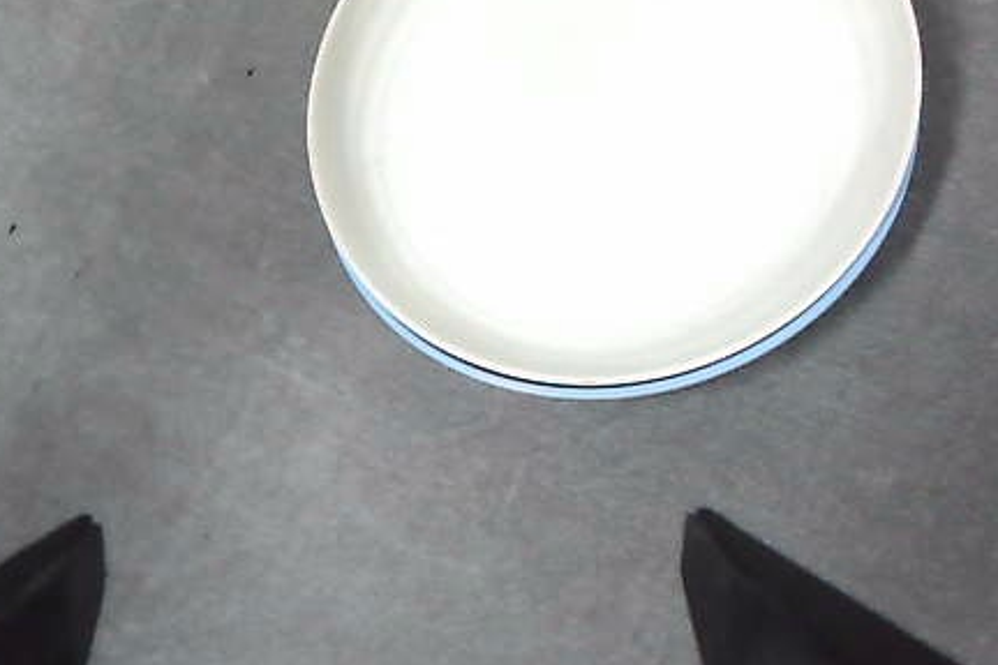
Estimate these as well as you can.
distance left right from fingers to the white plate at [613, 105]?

Right 80 mm

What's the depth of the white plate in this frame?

Around 379 mm

